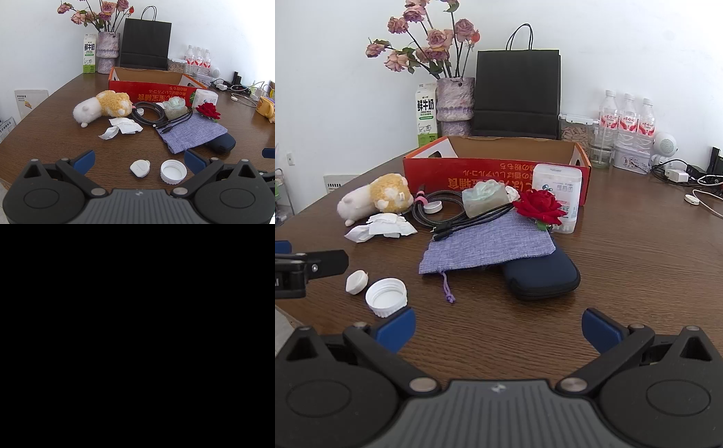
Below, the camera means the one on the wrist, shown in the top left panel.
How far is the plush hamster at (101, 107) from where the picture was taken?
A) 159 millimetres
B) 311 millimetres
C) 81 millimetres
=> B
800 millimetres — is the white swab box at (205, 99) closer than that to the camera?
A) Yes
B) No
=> A
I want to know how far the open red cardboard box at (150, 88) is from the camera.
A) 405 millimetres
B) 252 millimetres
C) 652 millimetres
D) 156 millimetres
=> A
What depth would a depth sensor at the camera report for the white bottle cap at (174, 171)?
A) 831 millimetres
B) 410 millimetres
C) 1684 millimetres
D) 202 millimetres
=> D
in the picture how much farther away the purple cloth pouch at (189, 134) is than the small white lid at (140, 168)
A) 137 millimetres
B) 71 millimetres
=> B
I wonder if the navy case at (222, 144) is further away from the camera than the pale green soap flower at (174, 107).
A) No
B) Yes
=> A
